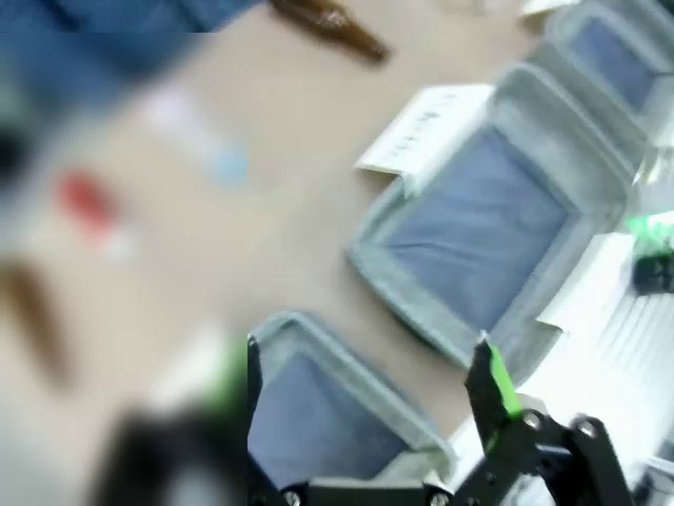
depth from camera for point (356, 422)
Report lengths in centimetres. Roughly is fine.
39 centimetres, roughly.
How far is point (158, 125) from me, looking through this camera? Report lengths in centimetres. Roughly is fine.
Somewhere near 46 centimetres.
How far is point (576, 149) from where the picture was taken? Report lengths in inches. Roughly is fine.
Somewhere near 15 inches.
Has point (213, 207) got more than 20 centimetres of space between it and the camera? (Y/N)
Y
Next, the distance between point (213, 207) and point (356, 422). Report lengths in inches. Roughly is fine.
About 12 inches, straight-line.
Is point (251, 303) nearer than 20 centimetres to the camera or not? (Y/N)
N
